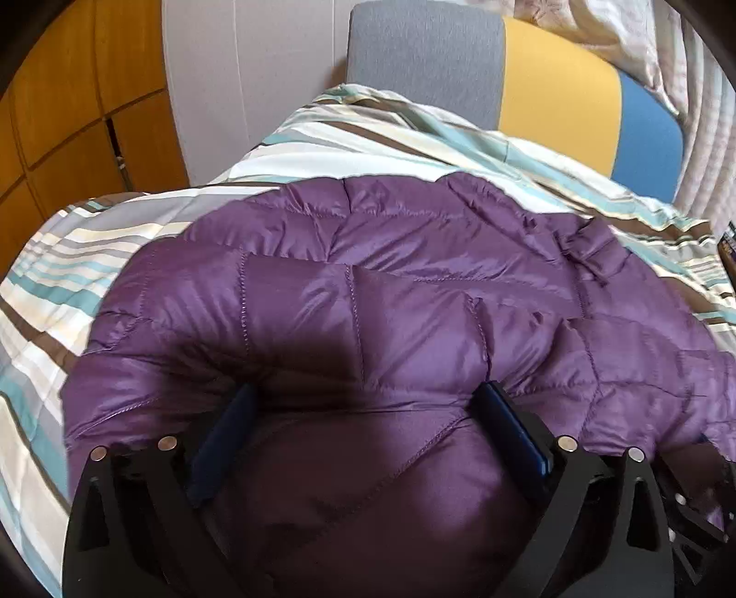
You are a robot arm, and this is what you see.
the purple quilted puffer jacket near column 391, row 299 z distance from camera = 0.116 m
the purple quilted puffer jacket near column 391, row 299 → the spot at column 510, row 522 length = 0.097 m
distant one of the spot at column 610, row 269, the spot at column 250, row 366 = the spot at column 610, row 269
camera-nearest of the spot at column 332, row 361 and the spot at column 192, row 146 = the spot at column 332, row 361
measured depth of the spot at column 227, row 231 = 0.143 m
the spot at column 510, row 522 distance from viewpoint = 0.063 m
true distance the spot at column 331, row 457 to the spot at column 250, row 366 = 0.047 m
